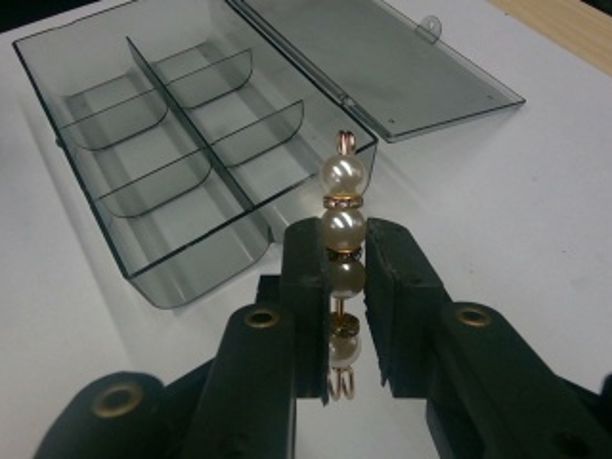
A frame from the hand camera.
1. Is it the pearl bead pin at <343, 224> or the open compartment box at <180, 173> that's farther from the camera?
The open compartment box, by depth.
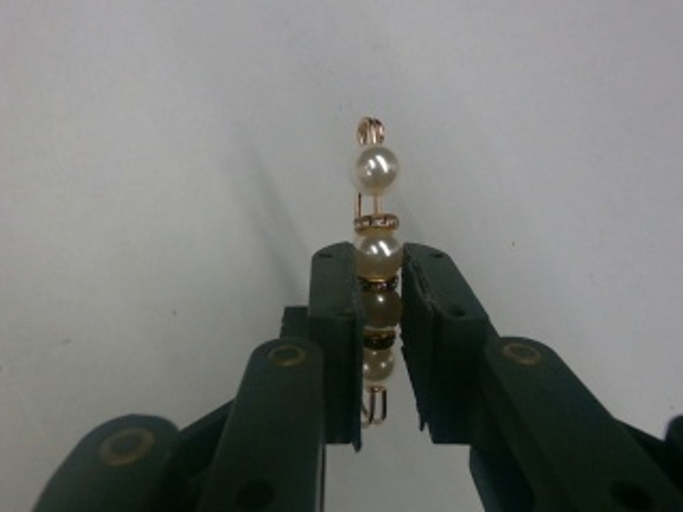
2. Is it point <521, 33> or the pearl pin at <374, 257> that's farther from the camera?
Point <521, 33>, by depth.
